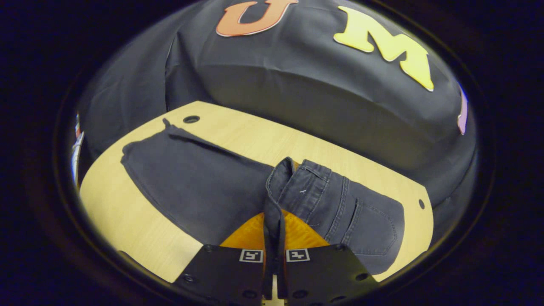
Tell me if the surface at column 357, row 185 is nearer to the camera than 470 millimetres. Yep
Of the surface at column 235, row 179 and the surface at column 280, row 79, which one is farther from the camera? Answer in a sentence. Of the surface at column 280, row 79 and the surface at column 235, row 179, the one farther from the camera is the surface at column 280, row 79.
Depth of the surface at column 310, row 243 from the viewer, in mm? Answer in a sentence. The surface at column 310, row 243 is at a depth of 79 millimetres.
